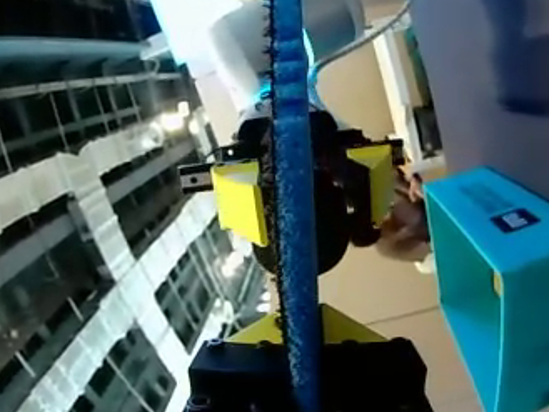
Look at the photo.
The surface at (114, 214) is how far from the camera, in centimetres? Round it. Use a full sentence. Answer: The range from the camera to the surface at (114, 214) is 507cm.
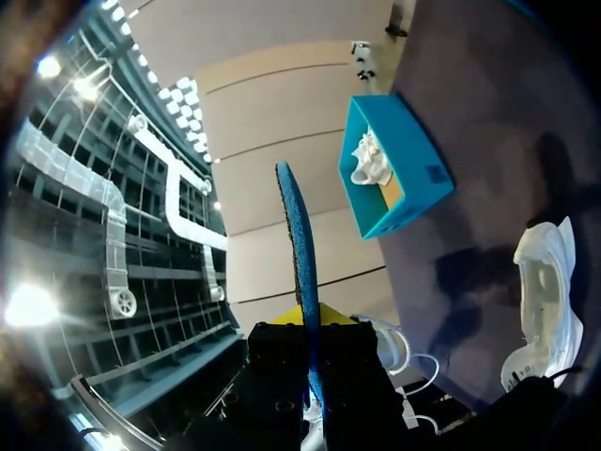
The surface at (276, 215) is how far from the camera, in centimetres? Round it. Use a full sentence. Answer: The range from the camera to the surface at (276, 215) is 194cm.
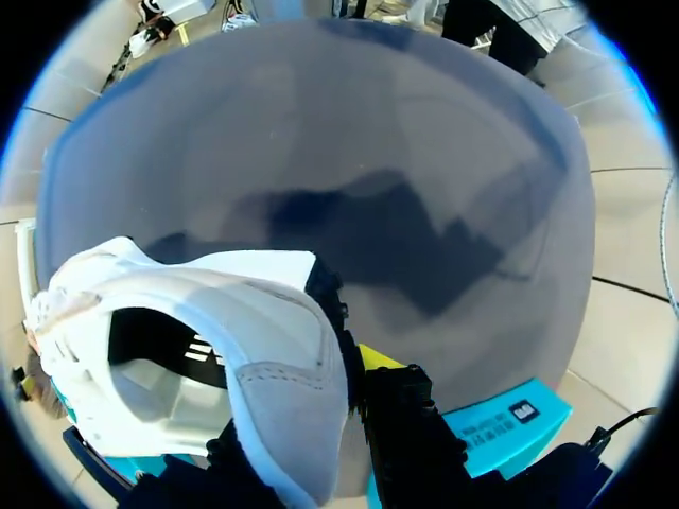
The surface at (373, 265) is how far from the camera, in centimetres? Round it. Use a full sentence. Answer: The range from the camera to the surface at (373, 265) is 24cm.
